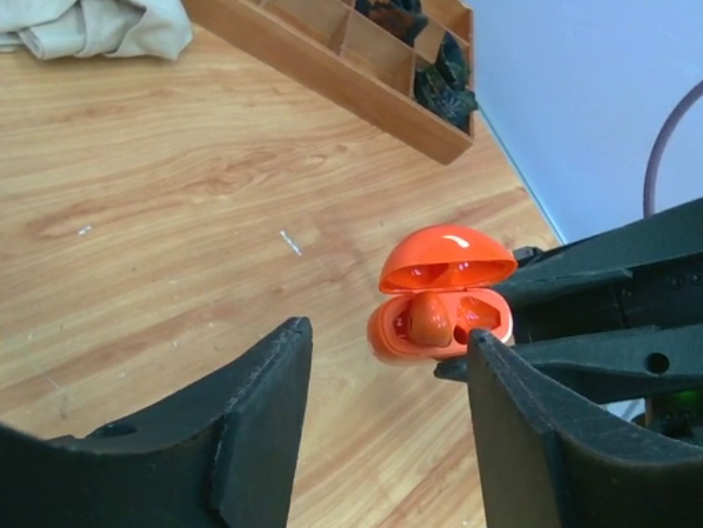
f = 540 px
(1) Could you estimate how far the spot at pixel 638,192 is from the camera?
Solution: Close to 0.697 metres.
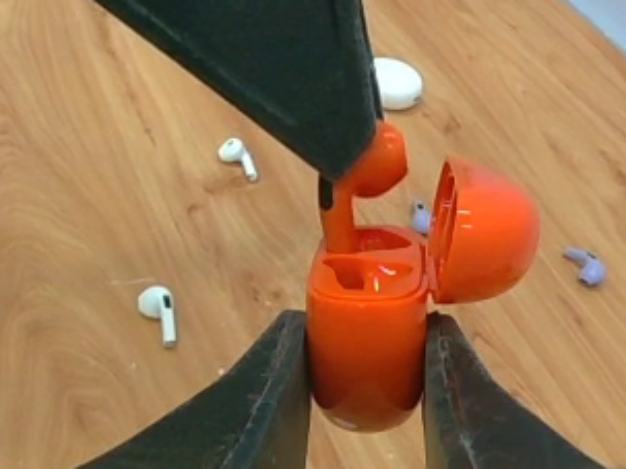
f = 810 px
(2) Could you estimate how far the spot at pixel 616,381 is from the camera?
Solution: Close to 0.421 metres.
